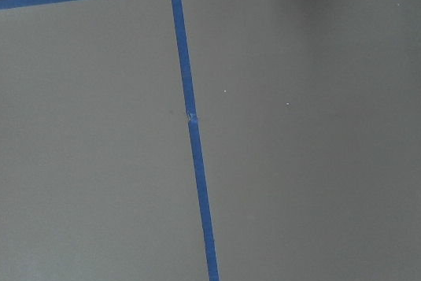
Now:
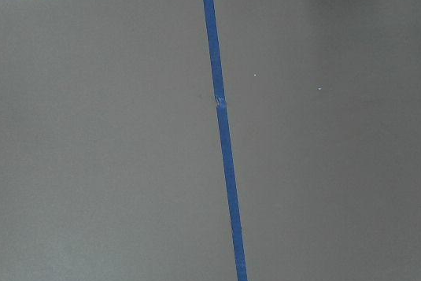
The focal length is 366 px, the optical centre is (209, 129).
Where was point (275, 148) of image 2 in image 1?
[245, 161]
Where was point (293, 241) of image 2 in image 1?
[265, 252]
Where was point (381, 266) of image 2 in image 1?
[350, 274]
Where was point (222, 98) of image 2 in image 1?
[193, 114]
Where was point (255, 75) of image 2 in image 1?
[225, 90]
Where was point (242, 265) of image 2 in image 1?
[215, 277]
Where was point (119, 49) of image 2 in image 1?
[91, 67]
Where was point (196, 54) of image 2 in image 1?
[167, 71]
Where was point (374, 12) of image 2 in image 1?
[338, 29]
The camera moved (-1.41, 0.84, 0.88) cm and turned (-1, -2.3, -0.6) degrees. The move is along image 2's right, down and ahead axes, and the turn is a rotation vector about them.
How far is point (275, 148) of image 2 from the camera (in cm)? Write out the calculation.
Match in image 1: (245, 161)
Lens distortion: small
With the camera's turn undone = (245, 161) rotated by (1, 2.3, 0.6) degrees = (260, 155)
Disparity in x = 260 - 275 = -15 px
Pixels from centre = 260 - 209 = 51 px
Depth = (focal length × move right - pixels from centre × move ahead) / disparity = (366 × (-1.41) - 51 × 0.88) / (-15) = (-516.06 - 44.88) / (-15) = -560.94 / (-15) = 37.4 cm
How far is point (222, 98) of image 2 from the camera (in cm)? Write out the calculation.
Match in image 1: (193, 114)
Lens distortion: small
With the camera's turn undone = (193, 114) rotated by (1, 2.3, 0.6) degrees = (208, 108)
Disparity in x = 208 - 222 = -14 px
Pixels from centre = 208 - 209 = -1 px
Depth = (focal length × move right - pixels from centre × move ahead) / disparity = (366 × (-1.41) - (-1) × 0.88) / (-14) = (-516.06 - (-0.88)) / (-14) = -515.18 / (-14) = 36.8 cm
